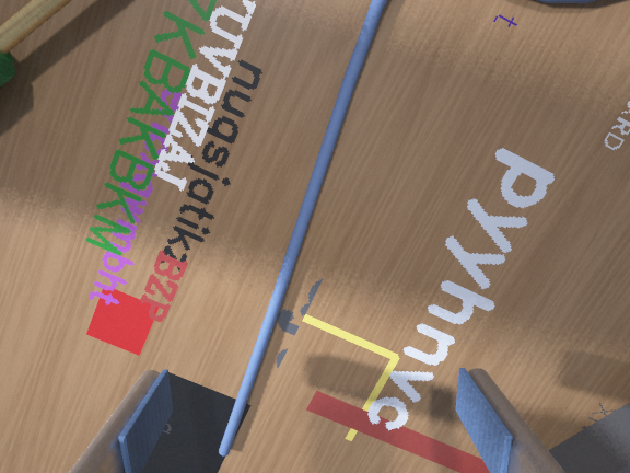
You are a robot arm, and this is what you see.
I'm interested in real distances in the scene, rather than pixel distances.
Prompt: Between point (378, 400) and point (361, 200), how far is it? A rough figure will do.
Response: 8 cm.

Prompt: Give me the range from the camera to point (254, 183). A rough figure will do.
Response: 13 cm.

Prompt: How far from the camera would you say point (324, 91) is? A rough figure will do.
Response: 12 cm.

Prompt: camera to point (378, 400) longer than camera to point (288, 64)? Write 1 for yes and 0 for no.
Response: 1

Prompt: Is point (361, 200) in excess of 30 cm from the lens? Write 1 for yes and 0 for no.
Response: 0

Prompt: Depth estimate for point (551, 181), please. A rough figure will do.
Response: 13 cm.

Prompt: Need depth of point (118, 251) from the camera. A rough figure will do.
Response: 13 cm.

